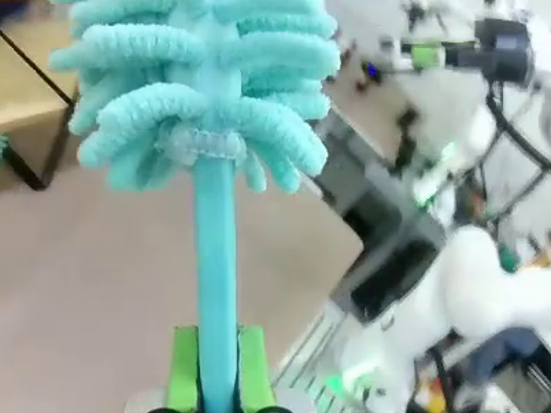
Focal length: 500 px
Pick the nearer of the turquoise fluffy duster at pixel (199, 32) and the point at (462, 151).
turquoise fluffy duster at pixel (199, 32)
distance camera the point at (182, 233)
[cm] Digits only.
80.6
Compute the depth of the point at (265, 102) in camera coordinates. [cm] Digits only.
11.4
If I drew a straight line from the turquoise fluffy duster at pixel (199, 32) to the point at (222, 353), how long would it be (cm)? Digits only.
7.5
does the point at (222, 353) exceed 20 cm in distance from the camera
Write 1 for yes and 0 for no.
0
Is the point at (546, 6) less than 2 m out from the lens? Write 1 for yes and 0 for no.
0
